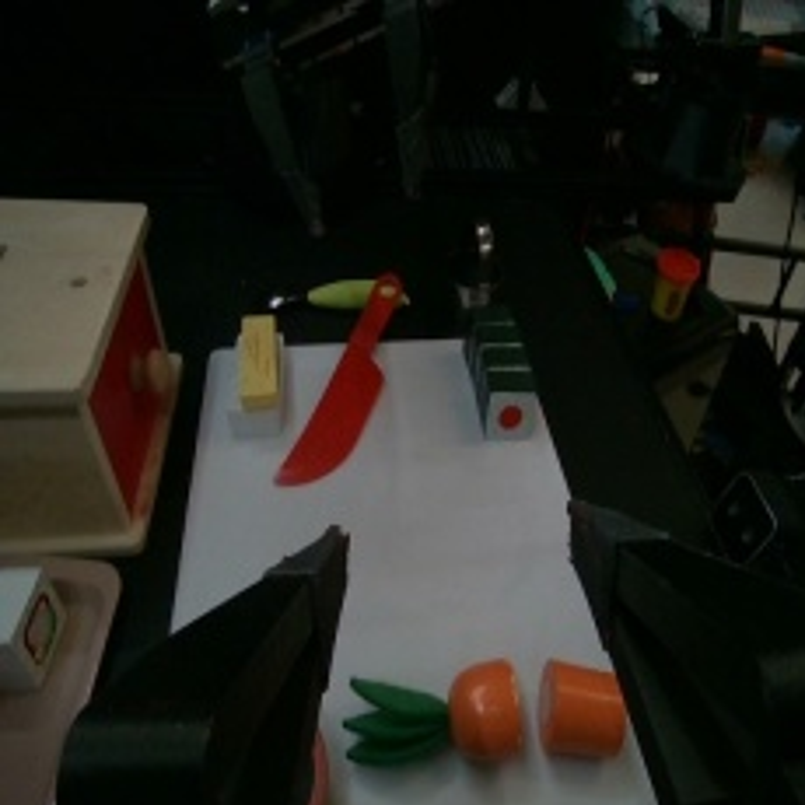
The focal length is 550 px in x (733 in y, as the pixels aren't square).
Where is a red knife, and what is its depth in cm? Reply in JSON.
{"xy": [348, 404], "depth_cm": 42.8}
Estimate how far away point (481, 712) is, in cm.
27.8
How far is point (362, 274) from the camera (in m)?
0.539
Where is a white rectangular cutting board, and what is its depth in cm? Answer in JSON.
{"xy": [460, 554], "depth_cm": 36.8}
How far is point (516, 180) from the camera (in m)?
0.668
